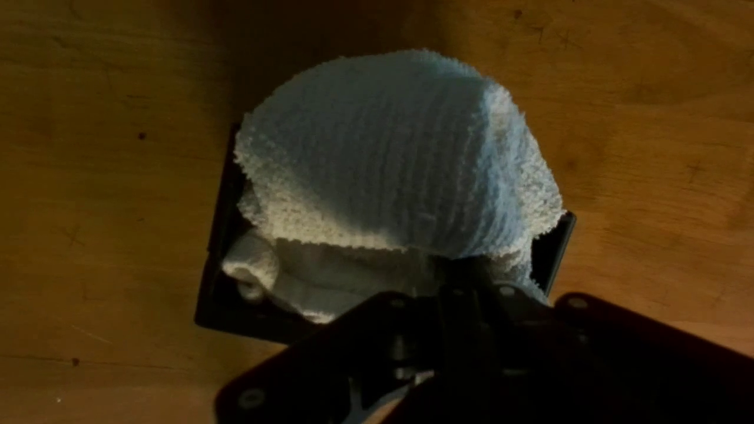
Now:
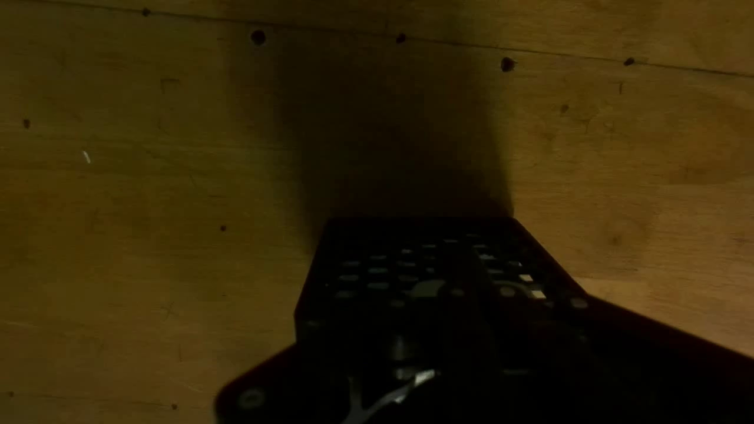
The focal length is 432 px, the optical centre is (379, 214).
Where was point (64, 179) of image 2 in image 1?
out of view
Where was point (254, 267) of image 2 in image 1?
[177, 185]
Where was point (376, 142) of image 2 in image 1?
[318, 40]
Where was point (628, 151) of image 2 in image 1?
[582, 65]
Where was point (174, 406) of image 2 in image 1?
[76, 361]
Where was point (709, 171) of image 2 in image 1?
[662, 90]
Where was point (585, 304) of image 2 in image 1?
on the gripper
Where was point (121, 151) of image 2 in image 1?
[21, 36]
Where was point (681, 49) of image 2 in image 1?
out of view
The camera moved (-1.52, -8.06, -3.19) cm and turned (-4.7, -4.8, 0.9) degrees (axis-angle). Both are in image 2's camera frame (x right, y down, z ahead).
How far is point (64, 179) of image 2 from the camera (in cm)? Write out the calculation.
Same point in image 1: out of view, so can't triangulate
Depth by eye ≈ 30.1 cm
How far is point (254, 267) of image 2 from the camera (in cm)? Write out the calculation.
Same point in image 1: (177, 185)
Lens distortion: small
With the camera's turn undone = (177, 185) rotated by (4.7, 4.8, -0.9) degrees = (217, 154)
Parallax in y = 154 - 267 = -113 px
Pixels from centre = 154 - 214 = -60 px
Depth = (focal length · move down - pixels from centre · move ahead) / parallax = (432 · (-8.06) - (-60) · (-3.19)) / (-113) = (-3481.92 - 191.4) / (-113) = -3673.32 / (-113) = 32.5 cm
